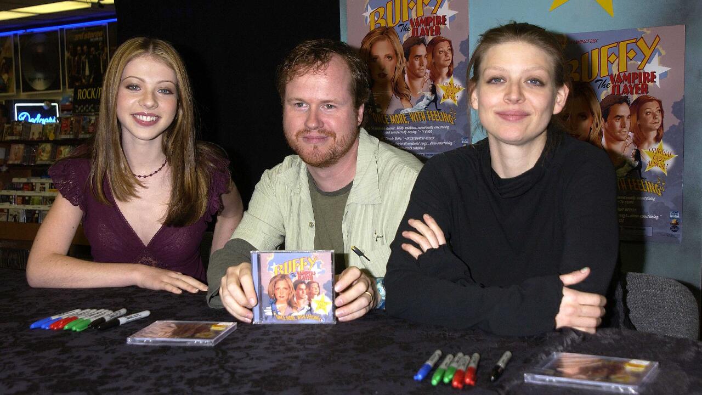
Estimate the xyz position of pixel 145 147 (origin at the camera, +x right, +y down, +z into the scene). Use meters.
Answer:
(-0.82, -0.20, 2.38)

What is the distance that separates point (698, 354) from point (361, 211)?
115 centimetres

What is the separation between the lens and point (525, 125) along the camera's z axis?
1662 millimetres

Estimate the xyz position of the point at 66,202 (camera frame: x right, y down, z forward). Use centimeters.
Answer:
(-108, 2, 228)

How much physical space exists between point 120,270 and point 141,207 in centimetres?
51

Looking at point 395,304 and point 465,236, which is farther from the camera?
point 465,236

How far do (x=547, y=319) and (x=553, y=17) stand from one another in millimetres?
1711

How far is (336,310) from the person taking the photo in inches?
55.2

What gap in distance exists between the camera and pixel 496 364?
1.06 m

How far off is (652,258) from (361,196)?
4.31 feet

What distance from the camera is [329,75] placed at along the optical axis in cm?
204

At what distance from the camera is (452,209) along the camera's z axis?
1.73 metres

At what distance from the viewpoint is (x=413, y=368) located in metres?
1.08

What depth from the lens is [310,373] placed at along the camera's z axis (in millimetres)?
1065

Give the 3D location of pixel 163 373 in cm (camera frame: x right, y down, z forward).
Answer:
(-34, 32, 108)

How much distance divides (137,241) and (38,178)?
225 inches

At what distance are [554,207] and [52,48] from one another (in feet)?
24.8

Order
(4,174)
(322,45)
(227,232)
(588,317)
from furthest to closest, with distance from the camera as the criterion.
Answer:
(4,174) > (227,232) > (322,45) > (588,317)

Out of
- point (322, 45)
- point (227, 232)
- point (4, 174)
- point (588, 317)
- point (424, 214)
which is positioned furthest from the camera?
point (4, 174)

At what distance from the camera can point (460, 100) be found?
9.16 feet

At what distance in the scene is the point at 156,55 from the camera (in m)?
2.32

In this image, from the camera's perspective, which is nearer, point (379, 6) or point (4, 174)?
point (379, 6)

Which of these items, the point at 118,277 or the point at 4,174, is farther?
the point at 4,174
